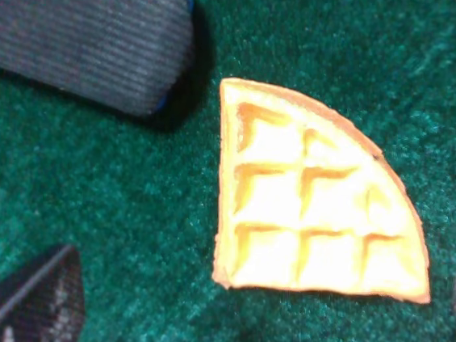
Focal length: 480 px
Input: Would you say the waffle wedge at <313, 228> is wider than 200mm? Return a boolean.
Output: false
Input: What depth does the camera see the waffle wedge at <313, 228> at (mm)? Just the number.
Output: 180
